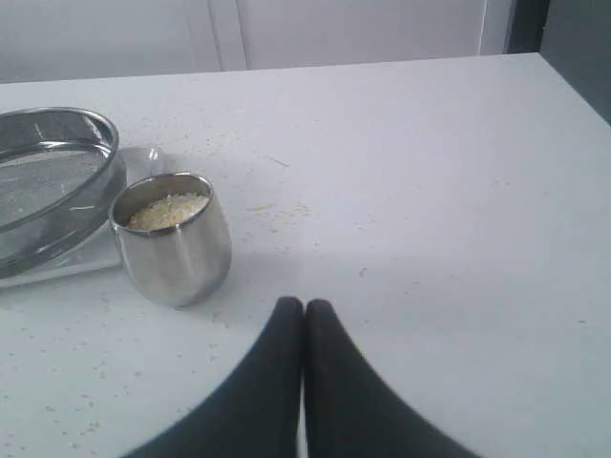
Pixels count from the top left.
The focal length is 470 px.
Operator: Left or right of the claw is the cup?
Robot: left
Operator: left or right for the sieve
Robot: left
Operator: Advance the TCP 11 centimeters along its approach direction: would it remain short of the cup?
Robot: yes
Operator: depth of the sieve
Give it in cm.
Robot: 48.5 centimeters
